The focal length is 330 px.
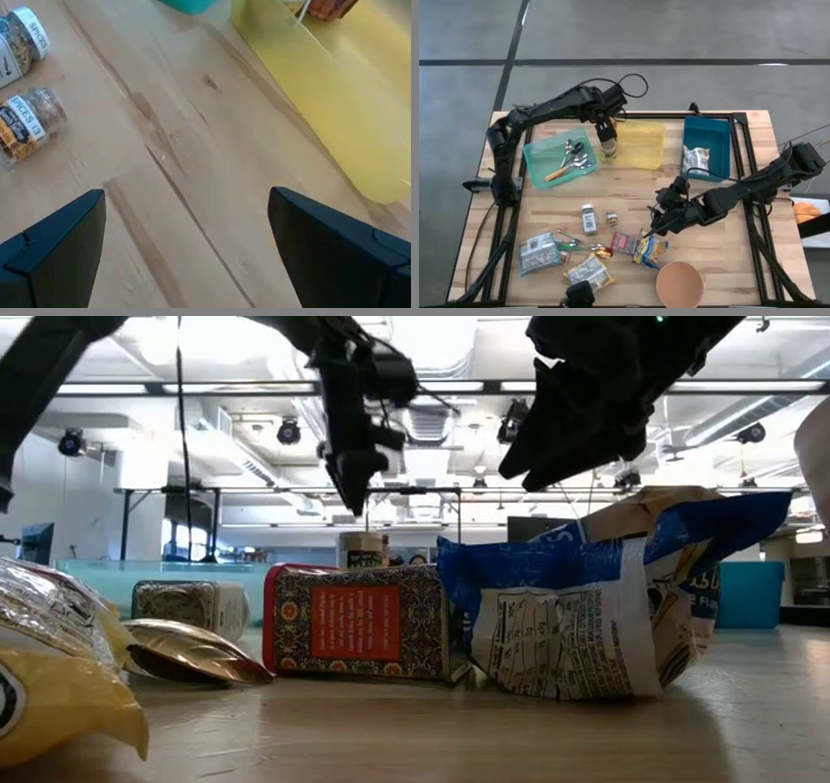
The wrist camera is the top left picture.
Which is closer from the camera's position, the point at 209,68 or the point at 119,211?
the point at 119,211

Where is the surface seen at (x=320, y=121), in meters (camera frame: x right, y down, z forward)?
(0.092, -0.027, 0.282)

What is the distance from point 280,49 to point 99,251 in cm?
25.4

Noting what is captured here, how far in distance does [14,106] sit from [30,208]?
7.1cm

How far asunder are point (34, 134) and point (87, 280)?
16.5 centimetres

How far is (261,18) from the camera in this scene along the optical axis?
0.30m

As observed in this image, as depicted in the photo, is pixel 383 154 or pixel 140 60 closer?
pixel 383 154

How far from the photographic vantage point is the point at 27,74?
276mm

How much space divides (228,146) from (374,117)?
102 mm

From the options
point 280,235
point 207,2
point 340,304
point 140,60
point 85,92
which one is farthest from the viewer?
point 207,2

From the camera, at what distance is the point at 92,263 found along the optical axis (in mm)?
88

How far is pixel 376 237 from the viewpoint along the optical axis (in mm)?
79

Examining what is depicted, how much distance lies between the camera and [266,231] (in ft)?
0.79

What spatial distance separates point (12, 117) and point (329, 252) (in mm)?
206

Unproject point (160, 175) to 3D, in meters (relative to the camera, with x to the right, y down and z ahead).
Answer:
(-0.034, 0.016, 0.248)

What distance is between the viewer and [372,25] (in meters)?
0.38

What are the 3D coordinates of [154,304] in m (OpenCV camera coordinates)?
(-0.032, 0.093, 0.203)

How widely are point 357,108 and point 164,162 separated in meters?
0.14

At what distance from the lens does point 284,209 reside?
4.27 inches

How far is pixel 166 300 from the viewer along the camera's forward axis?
206 millimetres

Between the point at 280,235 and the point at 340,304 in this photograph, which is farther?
the point at 280,235

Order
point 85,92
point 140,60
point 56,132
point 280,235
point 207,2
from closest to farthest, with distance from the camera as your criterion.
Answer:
point 280,235 → point 56,132 → point 85,92 → point 140,60 → point 207,2

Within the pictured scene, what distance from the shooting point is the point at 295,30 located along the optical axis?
0.27m
